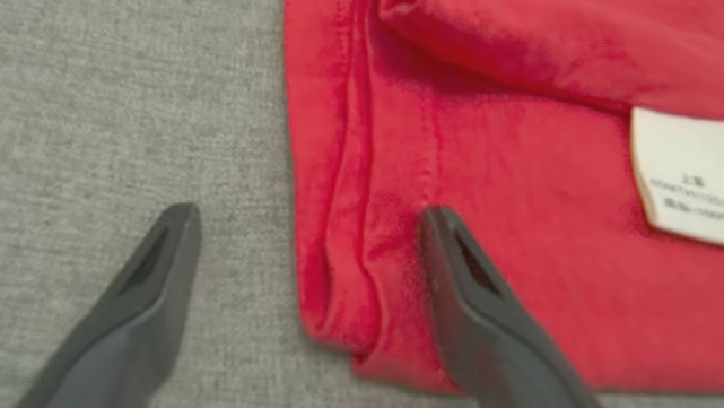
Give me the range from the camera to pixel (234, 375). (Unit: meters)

The depth is 0.083 meters.

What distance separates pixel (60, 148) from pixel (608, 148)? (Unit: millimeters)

111 millimeters or so.

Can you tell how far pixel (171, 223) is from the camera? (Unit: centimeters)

The depth is 8.7 centimeters.

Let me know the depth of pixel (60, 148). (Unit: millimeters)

Roughly 91 millimeters.

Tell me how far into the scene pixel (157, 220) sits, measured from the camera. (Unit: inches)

3.4 inches from the camera.

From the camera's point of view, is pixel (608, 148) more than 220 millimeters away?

No

